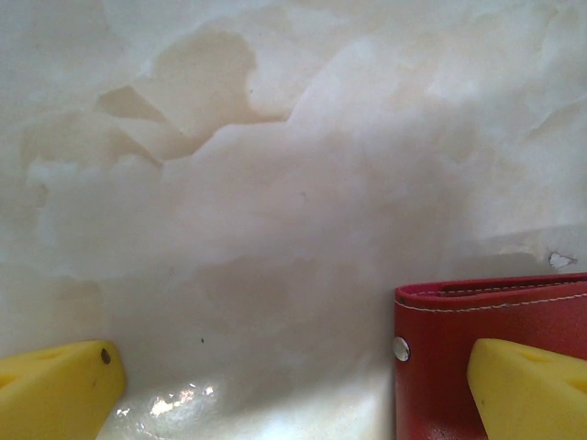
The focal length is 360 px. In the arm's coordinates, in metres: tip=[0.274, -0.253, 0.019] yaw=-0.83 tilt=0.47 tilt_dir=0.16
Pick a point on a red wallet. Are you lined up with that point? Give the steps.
Red wallet: at (538, 312)
Where the gripper would land: (282, 342)
Gap right in the image ~ 0.067 m
Gap up in the image ~ 0.009 m
Image right, in the arm's axes = (cos(yaw), sin(yaw)) = (cos(-0.83), sin(-0.83)) = (0.675, -0.738)
Image up, in the arm's axes = (-sin(yaw), cos(yaw)) = (0.738, 0.675)
Move = gap right * image right + gap up * image up = 0.067 * (0.675, -0.738) + 0.009 * (0.738, 0.675) = (0.052, -0.043) m
New position = tip + move = (0.274, -0.253) + (0.052, -0.043) = (0.326, -0.296) m
Length of the move = sqrt(0.052**2 + (-0.043)**2) = 0.067 m
Lined up (within 0.02 m)? 0.067 >= 0.02, so no
